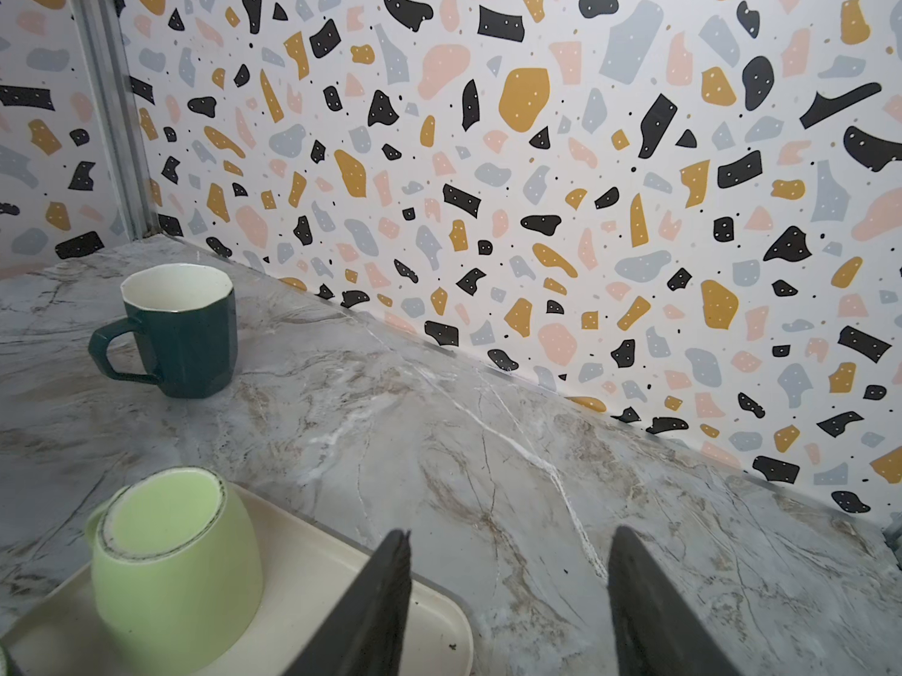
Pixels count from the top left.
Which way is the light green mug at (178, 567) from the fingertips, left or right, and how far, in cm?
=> Around 17.9 cm to the left.
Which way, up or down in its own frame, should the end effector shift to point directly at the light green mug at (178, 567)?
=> Move down.
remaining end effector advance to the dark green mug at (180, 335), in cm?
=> Still 26.5 cm.
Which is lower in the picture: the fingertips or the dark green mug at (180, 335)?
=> The fingertips are lower in the picture.
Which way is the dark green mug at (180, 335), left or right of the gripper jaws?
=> From what I can see, left.
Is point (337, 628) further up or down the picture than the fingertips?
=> Point (337, 628) is further down in the picture.
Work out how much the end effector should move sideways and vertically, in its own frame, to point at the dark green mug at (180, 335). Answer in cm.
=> It's 29.5 cm to the left and 9.3 cm down in the gripper's frame.
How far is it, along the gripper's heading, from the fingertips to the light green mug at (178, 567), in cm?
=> Still 8.1 cm.
